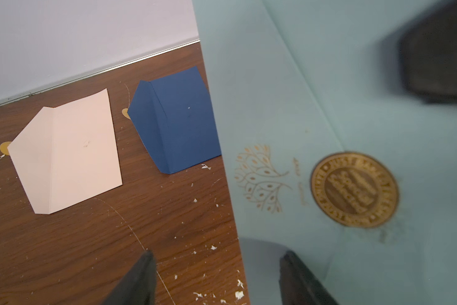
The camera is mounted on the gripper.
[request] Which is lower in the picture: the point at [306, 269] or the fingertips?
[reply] The point at [306, 269]
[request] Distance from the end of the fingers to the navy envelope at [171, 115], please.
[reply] 12.5 inches
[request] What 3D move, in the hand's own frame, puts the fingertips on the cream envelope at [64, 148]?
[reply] Left 10.7 inches; down 3.8 inches; forward 10.3 inches
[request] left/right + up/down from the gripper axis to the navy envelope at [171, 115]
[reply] Left 3.3 inches; down 2.1 inches
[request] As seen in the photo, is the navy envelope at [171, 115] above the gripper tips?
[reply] Yes
